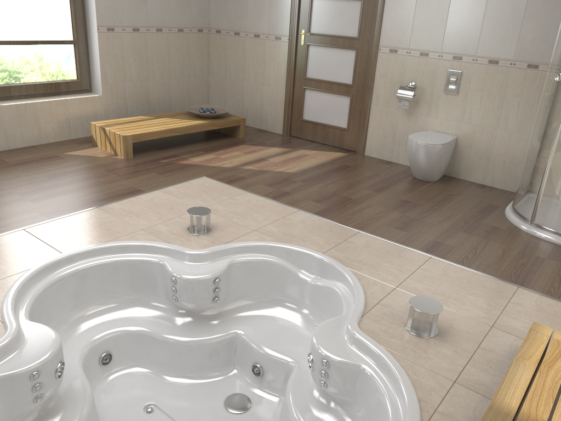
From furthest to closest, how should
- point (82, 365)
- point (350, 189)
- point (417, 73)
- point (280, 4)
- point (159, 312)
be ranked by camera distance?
point (280, 4) > point (417, 73) > point (350, 189) > point (159, 312) > point (82, 365)

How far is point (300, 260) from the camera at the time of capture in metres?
2.91

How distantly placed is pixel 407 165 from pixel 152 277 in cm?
286

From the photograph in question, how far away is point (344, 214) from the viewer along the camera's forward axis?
138 inches

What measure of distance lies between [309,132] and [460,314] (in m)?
3.34

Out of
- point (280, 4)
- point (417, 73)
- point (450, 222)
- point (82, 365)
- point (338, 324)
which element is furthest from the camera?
point (280, 4)

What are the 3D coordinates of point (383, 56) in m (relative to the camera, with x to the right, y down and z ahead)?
(0.97, -1.46, 4.60)

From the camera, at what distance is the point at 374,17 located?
179 inches

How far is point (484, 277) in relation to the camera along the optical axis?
275 cm

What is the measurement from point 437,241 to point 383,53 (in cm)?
221

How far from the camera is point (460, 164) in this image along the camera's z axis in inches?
174

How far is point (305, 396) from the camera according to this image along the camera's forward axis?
2.35 meters

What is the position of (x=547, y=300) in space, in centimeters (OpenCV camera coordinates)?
(141, 48, 256)

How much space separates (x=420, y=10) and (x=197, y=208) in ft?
9.01

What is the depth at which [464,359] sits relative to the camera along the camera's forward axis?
2.08 m

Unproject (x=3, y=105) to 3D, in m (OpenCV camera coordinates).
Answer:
(-2.44, -0.92, 4.27)

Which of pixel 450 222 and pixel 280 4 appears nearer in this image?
pixel 450 222

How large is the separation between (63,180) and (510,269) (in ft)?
10.6

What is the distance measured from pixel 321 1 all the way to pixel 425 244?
2.96 m

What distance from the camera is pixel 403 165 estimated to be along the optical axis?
4727 mm

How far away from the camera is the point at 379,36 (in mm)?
4555

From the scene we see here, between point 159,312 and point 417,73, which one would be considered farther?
point 417,73

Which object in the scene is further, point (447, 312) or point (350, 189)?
point (350, 189)
